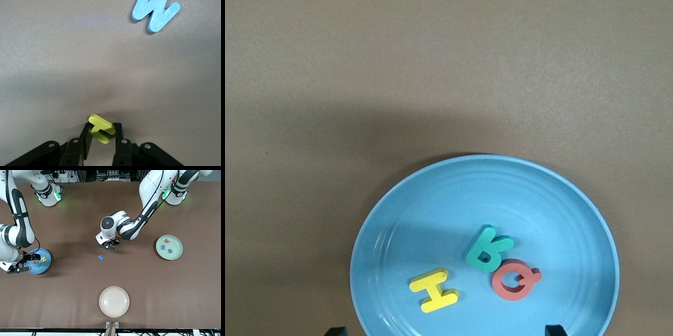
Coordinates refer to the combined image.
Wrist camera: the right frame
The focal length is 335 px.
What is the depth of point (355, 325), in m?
0.285
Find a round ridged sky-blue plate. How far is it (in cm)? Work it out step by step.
Position in the image: (390, 258)
Edge pixels: (350, 276), (619, 276)
Apparent size = 619 - 350 = 269 px
Actual size: about 19.4 cm
Distance = focal length * actual size / apparent size = 335 * 19.4 / 269 = 24.2 cm
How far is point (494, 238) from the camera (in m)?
0.254
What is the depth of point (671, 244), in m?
0.256
